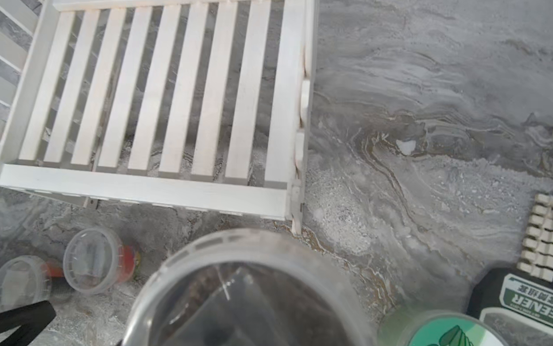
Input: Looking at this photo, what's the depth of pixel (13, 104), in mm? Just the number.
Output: 266
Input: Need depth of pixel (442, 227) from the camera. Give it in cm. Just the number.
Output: 34.5
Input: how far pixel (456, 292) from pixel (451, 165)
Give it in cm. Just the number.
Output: 13.0
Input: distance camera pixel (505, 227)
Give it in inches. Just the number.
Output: 13.3
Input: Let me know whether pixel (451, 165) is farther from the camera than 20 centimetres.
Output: Yes.
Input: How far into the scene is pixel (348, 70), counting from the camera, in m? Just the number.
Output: 0.406
